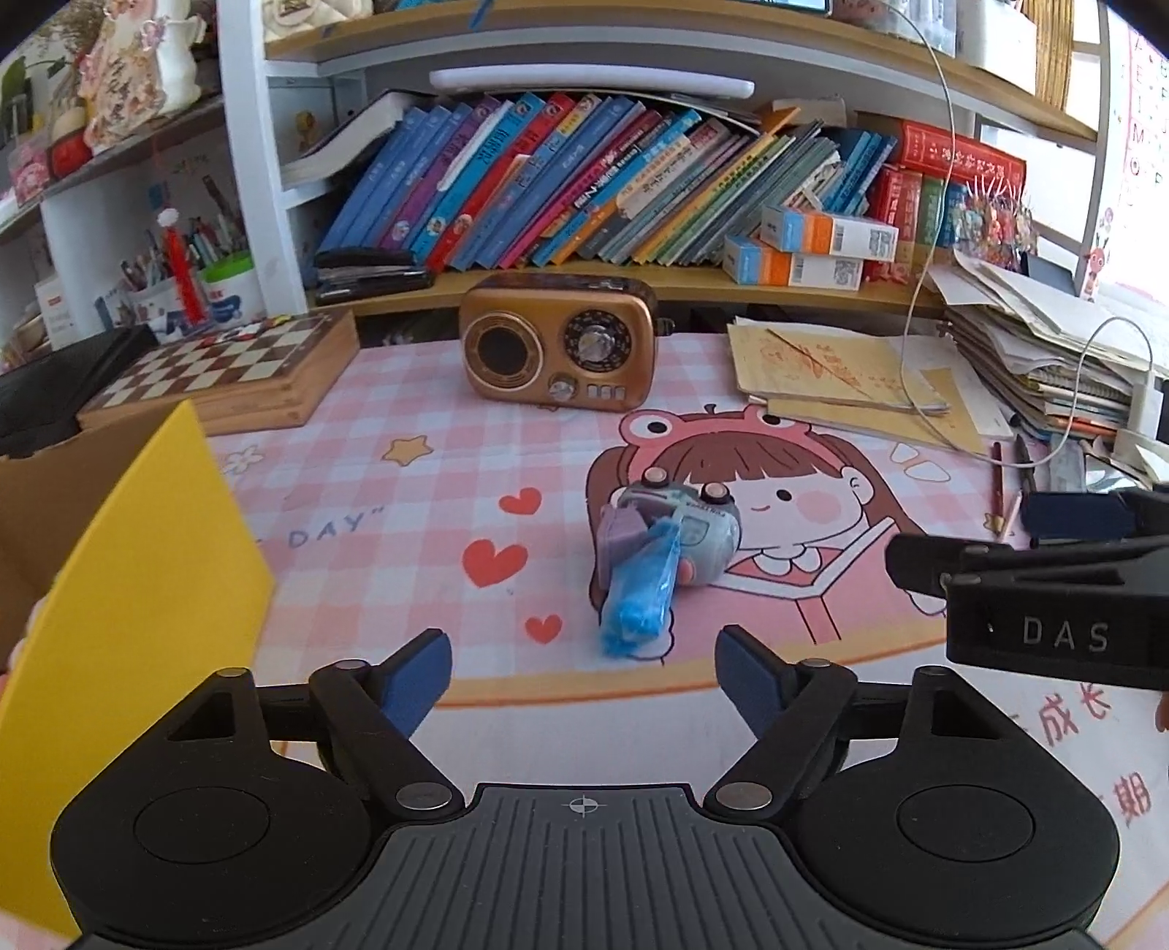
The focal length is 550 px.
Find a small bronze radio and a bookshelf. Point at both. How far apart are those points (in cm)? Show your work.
Small bronze radio: at (541, 337), depth ~ 35.7 cm
Bookshelf: at (695, 285), depth ~ 50.4 cm
Difference in the image plane ~ 17.4 cm
Depth difference = 50.4 - 35.7 = 14.7 cm
Total distance = sqrt(difference in the image plane**2 + depth difference**2) = sqrt(17.4**2 + 14.7**2) = 22.8 cm
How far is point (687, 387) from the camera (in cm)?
41.7
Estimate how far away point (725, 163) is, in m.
0.470
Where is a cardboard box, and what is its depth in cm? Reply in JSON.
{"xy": [123, 522], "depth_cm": 14.4}
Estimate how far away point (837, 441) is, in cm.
36.1
